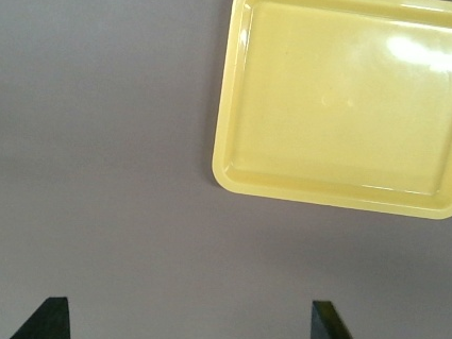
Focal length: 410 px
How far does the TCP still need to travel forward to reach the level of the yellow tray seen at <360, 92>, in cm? Still 37.7 cm.
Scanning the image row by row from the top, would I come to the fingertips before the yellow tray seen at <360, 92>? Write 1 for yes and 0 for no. 0.
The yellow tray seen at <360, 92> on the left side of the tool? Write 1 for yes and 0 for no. 0
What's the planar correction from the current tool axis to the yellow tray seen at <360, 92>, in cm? Go 19.2 cm to the right and 10.2 cm up.
